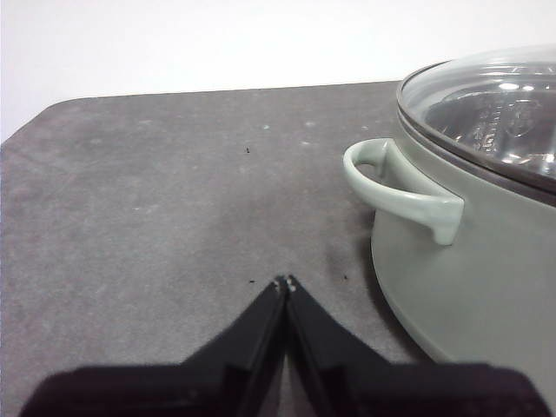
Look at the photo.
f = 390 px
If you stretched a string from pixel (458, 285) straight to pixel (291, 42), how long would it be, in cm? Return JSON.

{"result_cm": 63.5}

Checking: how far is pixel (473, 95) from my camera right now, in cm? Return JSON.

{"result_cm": 28.4}

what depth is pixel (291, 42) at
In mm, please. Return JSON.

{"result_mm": 720}

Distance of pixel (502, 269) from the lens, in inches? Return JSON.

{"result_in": 6.6}

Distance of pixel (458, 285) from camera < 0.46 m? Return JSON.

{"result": true}

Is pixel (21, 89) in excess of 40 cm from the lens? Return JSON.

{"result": true}

